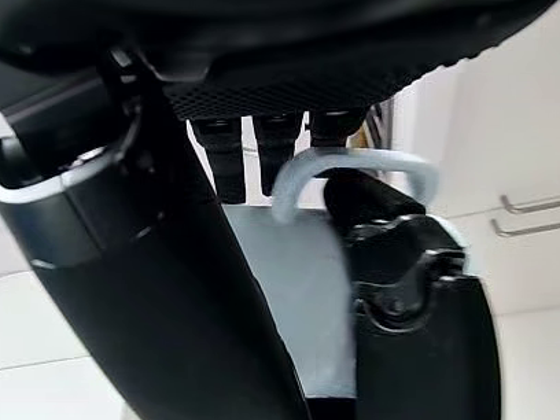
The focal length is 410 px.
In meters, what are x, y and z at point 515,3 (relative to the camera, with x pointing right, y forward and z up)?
(0.028, 0.057, 0.025)

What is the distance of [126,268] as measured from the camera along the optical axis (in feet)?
0.20

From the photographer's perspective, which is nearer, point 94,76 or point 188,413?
point 94,76

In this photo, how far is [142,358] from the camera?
68 millimetres

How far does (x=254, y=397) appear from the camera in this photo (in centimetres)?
7.8

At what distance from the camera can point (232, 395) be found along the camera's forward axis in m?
0.07

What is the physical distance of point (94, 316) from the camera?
0.208 feet

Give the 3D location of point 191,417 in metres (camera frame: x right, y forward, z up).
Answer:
(-0.017, 0.075, -0.040)

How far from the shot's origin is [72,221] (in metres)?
0.06

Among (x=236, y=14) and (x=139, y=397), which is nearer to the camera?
(x=236, y=14)

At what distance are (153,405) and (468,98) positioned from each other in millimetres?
495

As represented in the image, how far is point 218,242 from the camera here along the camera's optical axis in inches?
2.78

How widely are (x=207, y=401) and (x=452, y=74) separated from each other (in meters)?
0.46

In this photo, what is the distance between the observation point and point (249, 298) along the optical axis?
3.02 inches

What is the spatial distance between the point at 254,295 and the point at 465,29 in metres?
0.05

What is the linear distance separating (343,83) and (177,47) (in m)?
0.03

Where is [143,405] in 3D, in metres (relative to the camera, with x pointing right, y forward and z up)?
(-0.025, 0.072, -0.037)

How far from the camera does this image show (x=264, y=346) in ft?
0.26

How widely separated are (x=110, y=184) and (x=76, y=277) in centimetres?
1.7
